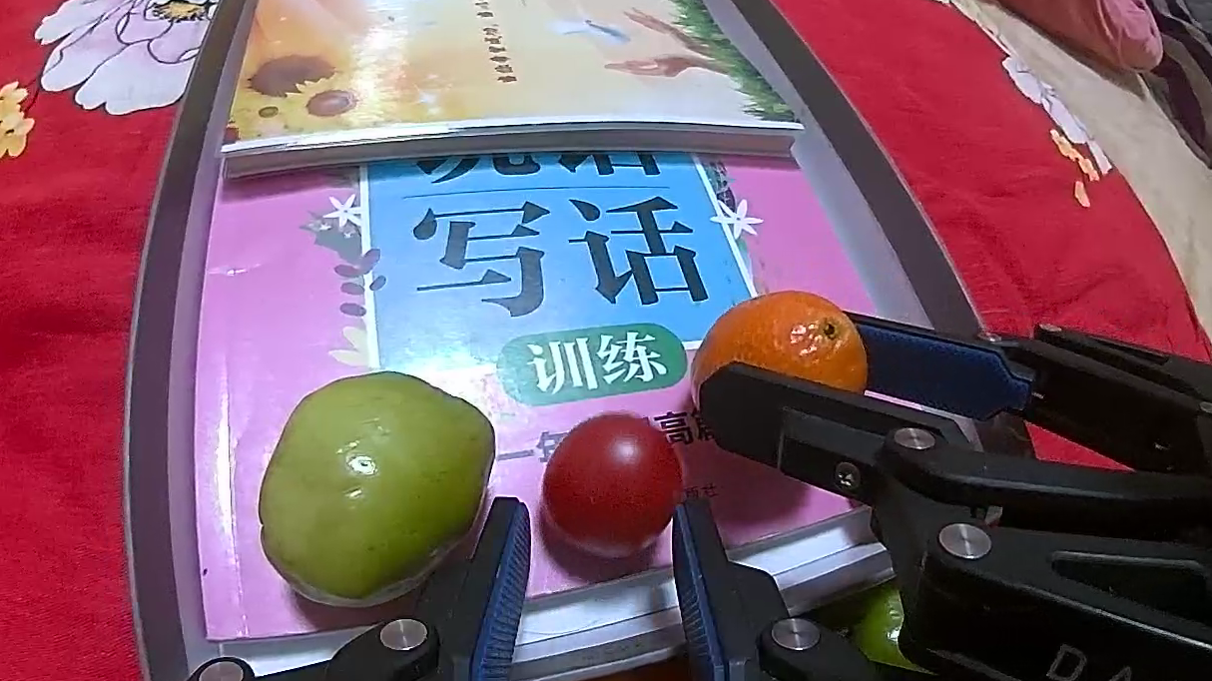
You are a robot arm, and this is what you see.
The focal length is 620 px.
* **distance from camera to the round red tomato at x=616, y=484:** 11.5 cm.
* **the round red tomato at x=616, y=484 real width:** 2.9 cm.
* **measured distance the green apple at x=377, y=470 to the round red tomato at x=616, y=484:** 4.4 cm.
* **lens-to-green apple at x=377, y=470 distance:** 9.9 cm.
